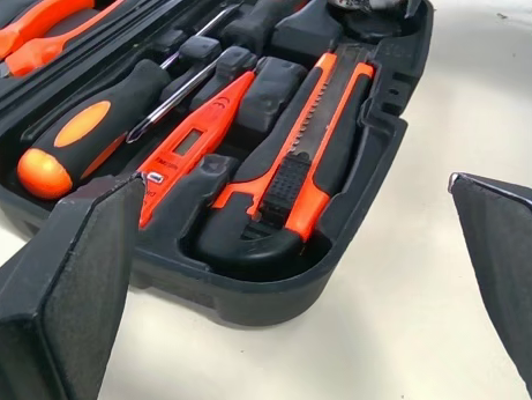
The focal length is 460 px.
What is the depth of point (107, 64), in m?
0.22
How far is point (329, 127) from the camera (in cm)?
19.8
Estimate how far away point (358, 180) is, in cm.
17.5
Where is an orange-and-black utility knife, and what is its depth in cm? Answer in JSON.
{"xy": [267, 210], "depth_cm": 16.5}
